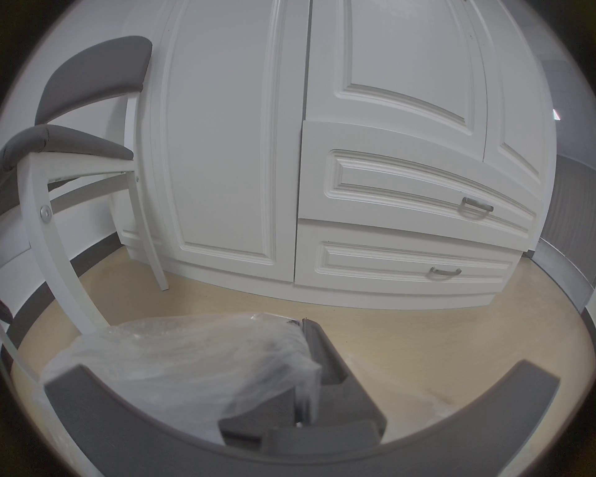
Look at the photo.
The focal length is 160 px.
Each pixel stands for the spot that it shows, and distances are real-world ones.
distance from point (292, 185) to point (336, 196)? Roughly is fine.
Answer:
approximately 9 cm
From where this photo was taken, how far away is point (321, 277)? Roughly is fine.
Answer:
approximately 39 cm
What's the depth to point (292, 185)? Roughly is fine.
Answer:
approximately 30 cm
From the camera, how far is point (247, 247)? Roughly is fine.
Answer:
approximately 39 cm
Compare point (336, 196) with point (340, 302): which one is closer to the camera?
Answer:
point (336, 196)
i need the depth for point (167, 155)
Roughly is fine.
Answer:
approximately 30 cm
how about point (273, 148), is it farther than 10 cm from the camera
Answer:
yep
